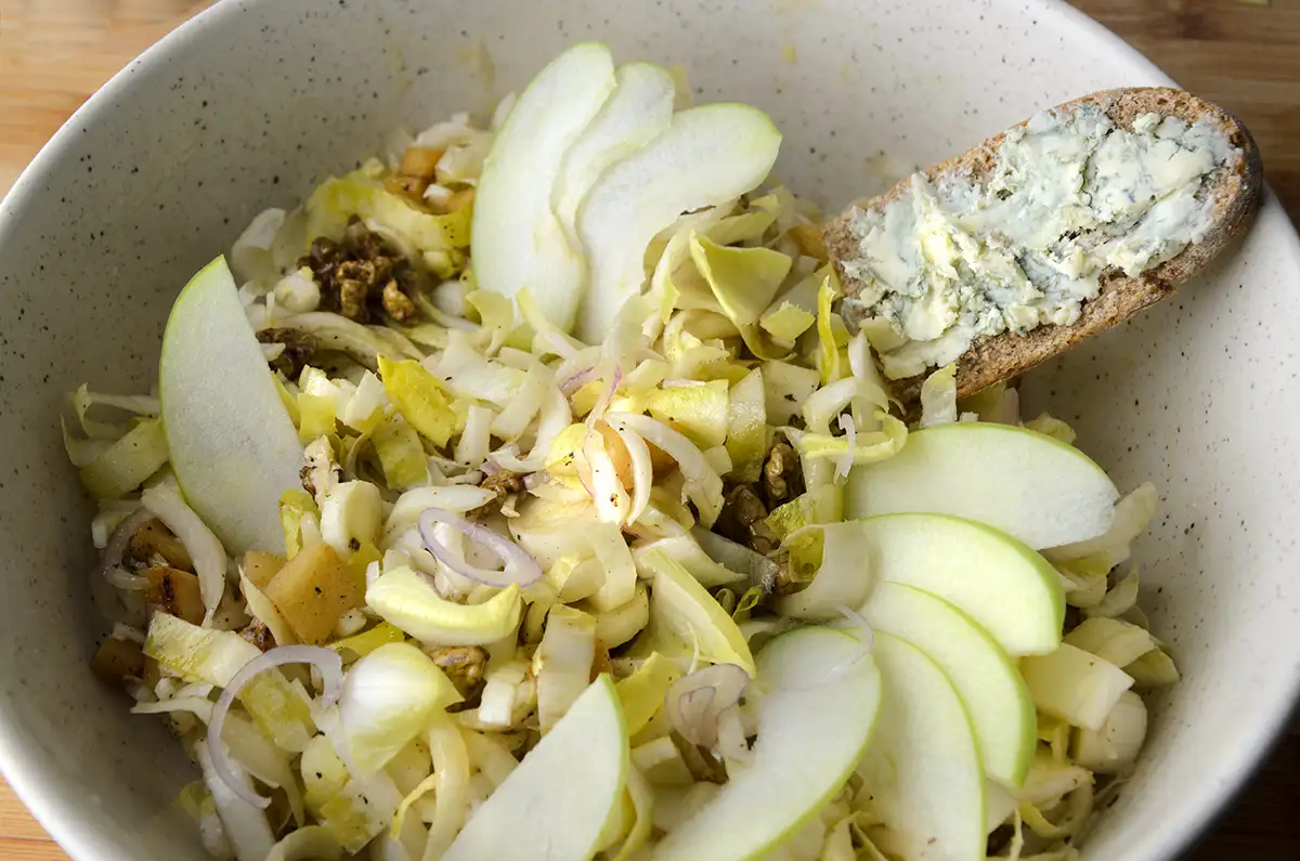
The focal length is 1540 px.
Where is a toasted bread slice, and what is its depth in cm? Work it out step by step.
Position in the image: (1112, 283)
Edges: (850, 325), (1256, 154)
Span in the image = √((1256 − 850)² + (325 − 154)²) = 441 px
True span ≈ 9.3 cm
Depth = focal length × true span / span in the image = 1540 × 9.3 / 441 = 32.5 cm
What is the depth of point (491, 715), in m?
0.293
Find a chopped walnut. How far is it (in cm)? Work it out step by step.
Position in the image: (363, 276)
Edges: (311, 250), (417, 310)
Span in the image = √((417 − 311)² + (310 − 250)²) = 122 px
True span ≈ 2.9 cm
Depth = focal length × true span / span in the image = 1540 × 2.9 / 122 = 36.6 cm
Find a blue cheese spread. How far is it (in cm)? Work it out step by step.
Position in the image: (1029, 231)
Edges: (854, 316), (1224, 137)
Span in the image = √((1224 − 854)² + (316 − 137)²) = 411 px
True span ≈ 8.8 cm
Depth = focal length × true span / span in the image = 1540 × 8.8 / 411 = 33.0 cm
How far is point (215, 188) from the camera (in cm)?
36.3
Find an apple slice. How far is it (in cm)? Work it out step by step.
Position in the image: (226, 416)
Edges: (195, 276), (252, 549)
Span in the image = √((252 − 195)² + (549 − 276)²) = 279 px
True span ≈ 6.0 cm
Depth = focal length × true span / span in the image = 1540 × 6.0 / 279 = 33.1 cm
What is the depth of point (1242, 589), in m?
0.305
